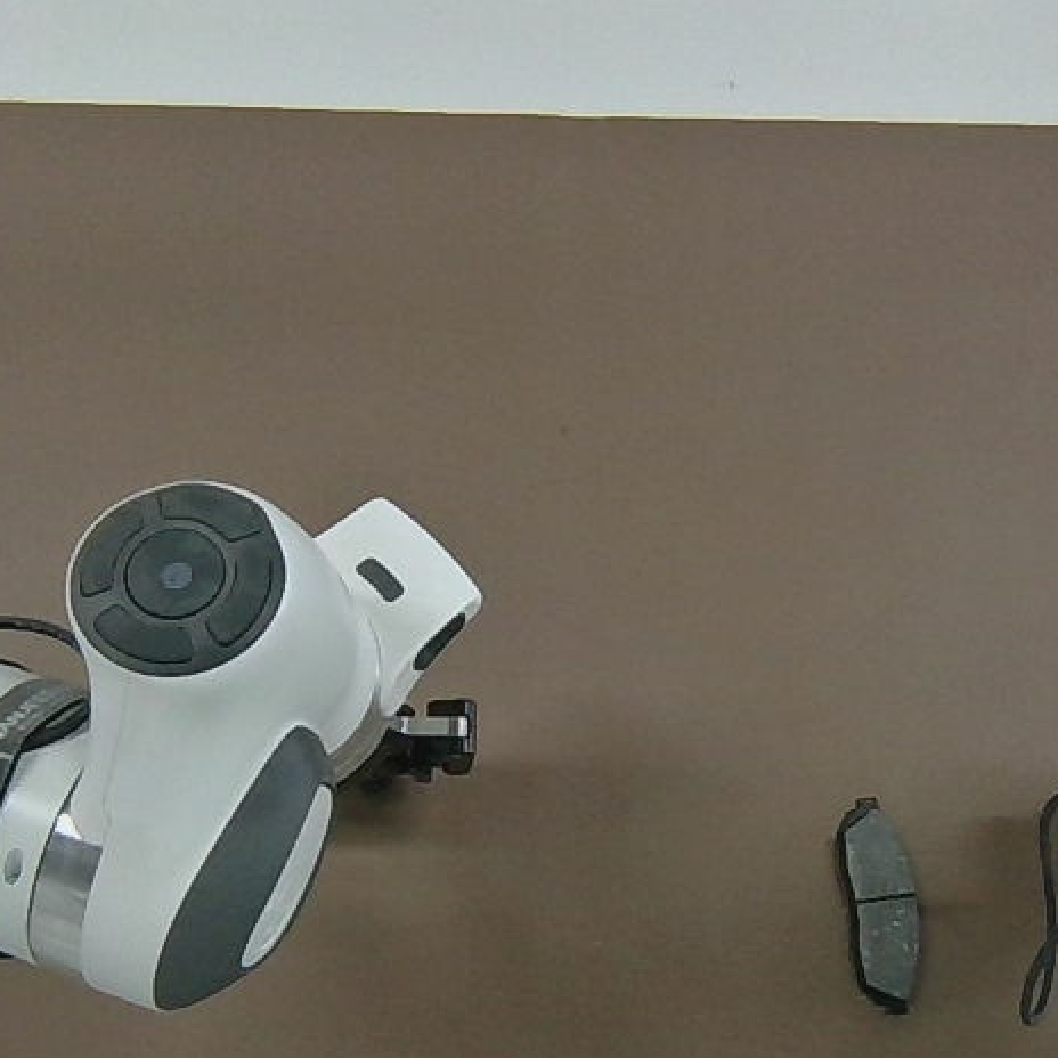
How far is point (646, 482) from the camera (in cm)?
89.6
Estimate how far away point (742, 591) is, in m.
0.892
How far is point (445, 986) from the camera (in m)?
0.860
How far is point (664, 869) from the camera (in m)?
0.871
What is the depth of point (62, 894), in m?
0.526
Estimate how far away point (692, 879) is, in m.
0.872
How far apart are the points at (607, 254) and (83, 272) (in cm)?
30.7
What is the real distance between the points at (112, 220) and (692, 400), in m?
0.358
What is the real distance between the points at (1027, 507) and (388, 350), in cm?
38.0
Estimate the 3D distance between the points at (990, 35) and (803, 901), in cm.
53.4
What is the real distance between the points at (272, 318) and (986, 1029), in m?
0.573
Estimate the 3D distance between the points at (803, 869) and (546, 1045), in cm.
17.3
